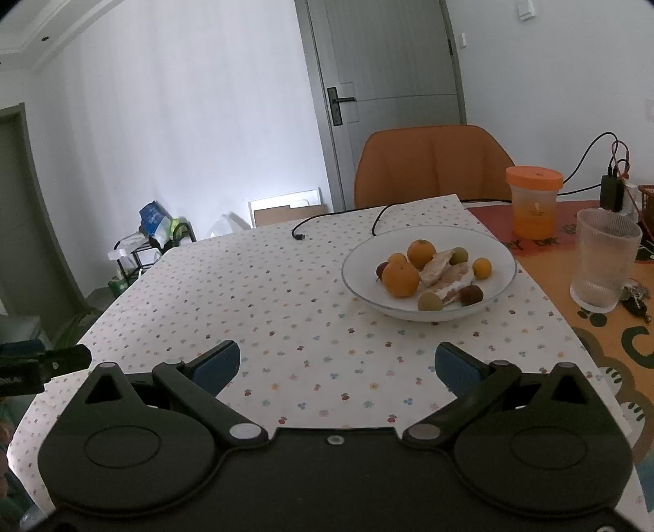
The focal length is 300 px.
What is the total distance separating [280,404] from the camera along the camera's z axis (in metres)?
0.252

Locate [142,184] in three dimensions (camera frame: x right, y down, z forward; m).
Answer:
(-1.428, -0.635, 1.849)

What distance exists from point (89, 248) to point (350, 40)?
8.722ft

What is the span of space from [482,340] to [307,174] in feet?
5.664

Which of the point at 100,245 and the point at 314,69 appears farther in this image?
the point at 100,245

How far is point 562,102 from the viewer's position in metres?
0.698

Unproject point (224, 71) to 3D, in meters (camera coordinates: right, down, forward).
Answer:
(-0.699, -1.241, 1.509)

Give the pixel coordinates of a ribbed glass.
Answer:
(604,262)

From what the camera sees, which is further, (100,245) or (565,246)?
(100,245)

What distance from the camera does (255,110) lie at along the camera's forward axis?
1.640 m

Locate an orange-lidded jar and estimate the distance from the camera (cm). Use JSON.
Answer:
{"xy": [531, 204], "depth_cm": 41.1}

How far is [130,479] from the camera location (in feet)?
0.114

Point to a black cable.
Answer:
[298,237]

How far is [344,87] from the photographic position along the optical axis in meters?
1.556

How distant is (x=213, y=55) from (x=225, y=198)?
0.984 metres

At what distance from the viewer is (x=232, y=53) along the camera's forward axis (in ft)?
4.783

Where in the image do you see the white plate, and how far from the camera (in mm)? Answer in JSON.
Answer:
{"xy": [359, 253], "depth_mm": 408}

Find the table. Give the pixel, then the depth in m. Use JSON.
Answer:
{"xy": [286, 294], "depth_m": 0.413}

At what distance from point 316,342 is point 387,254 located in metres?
0.169

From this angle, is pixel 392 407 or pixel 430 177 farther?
pixel 430 177

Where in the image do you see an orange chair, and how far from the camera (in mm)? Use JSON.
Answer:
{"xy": [433, 163], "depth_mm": 821}

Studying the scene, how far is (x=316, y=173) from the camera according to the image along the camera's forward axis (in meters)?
1.829

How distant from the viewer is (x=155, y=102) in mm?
1578
